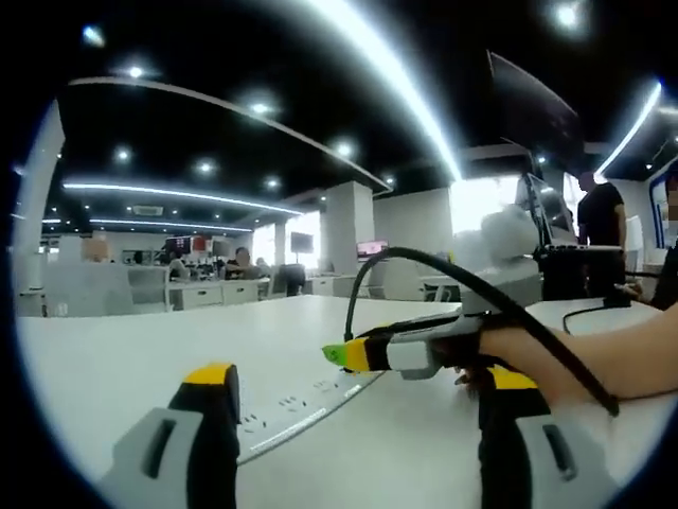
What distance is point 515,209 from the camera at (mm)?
131 mm
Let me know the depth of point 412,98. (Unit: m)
1.798 m
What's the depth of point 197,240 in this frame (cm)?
537.6 cm
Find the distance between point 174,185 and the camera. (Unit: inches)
139.2 in
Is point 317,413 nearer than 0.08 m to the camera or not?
No
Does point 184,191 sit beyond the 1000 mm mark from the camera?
Yes
